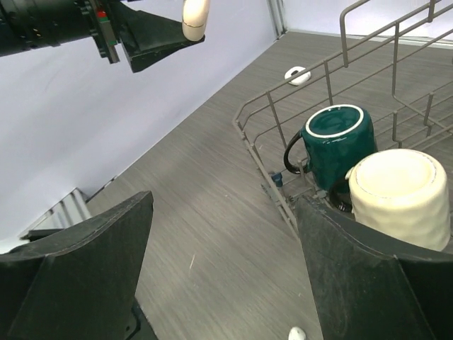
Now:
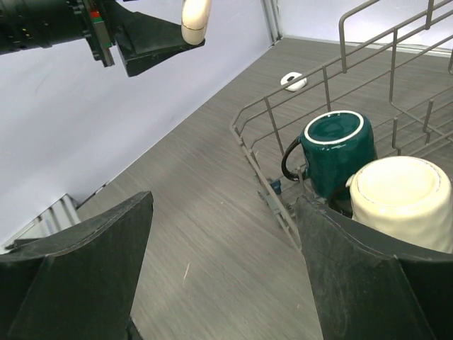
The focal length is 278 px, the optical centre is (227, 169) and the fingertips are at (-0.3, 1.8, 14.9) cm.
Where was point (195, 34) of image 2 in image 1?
[196, 31]
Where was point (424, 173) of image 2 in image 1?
[421, 165]
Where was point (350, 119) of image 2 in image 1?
[350, 113]
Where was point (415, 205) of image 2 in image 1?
[411, 196]
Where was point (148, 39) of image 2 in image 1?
[151, 36]
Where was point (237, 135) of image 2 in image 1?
[239, 129]
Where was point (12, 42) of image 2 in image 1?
[24, 41]
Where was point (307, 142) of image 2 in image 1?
[308, 135]
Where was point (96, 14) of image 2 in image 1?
[102, 14]
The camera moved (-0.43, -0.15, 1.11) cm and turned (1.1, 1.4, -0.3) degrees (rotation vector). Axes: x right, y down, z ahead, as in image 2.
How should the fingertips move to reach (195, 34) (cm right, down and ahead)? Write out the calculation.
Same point in image 1: (196, 31)
Lens distortion: small
Without the rotation = (196, 31) rotated by (-1.1, -1.4, 0.3) degrees = (190, 37)
Shift in x = 190 - 195 = -5 px, too small to triangulate
Depth ≈ 23.5 cm
Right of the camera = (x - centre x) * depth / focal length = (195 - 227) * 23.5 / 278 = -2.7 cm
Down from the camera = (y - centre y) * depth / focal length = (34 - 169) * 23.5 / 278 = -11.4 cm
Offset = (right, down, depth) - fingertips = (-2.7, -11.4, 23.5) - (-0.3, 1.8, 14.9) = (-2.4, -13.2, 8.6) cm
Between the fingers? no
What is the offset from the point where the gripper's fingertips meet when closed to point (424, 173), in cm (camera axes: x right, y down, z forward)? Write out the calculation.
Same point in image 1: (421, 165)
Lens distortion: small
Without the rotation = (421, 165) rotated by (-1.1, -1.4, 0.3) degrees = (411, 171)
Shift in x = 411 - 424 = -13 px
Pixels from centre = 411 - 227 = 184 px
Depth = (focal length * move right - pixels from centre * move ahead) / shift = (278 * (-0.43) - 184 * 1.11) / (-13) = (-119.54 - 204.24) / (-13) = -323.78 / (-13) = 24.9 cm
Right of the camera ≈ 17.9 cm
Down from the camera ≈ 0.3 cm
Offset = (right, down, depth) - fingertips = (17.9, 0.3, 24.9) - (-0.3, 1.8, 14.9) = (18.2, -1.5, 10.0) cm
Between the fingers? no
